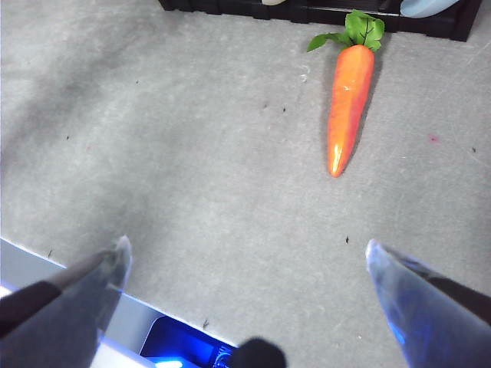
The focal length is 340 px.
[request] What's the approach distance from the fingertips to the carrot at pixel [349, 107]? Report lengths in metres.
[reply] 0.236 metres
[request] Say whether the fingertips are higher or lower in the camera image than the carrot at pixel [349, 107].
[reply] lower
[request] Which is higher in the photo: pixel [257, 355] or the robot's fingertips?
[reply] the robot's fingertips
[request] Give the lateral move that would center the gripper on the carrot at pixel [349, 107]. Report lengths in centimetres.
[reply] right by 9.9 centimetres
